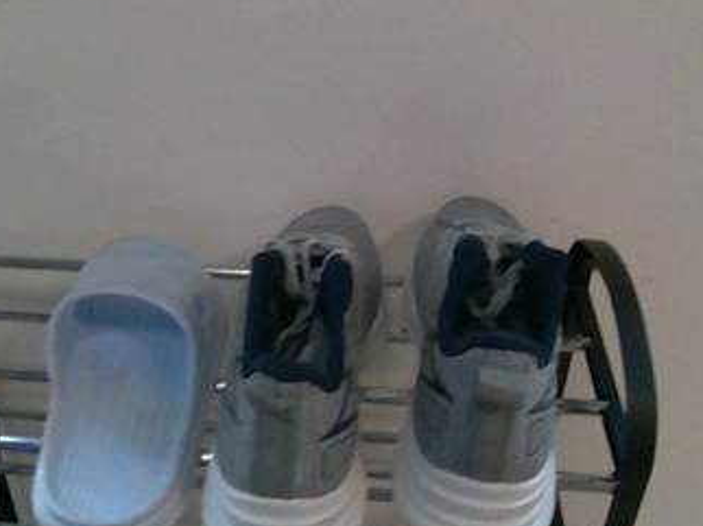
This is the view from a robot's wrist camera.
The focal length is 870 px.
For the TCP to aim directly at the grey sneaker at (474, 461), the required in-plane correction is 82 millimeters right and 238 millimeters down.
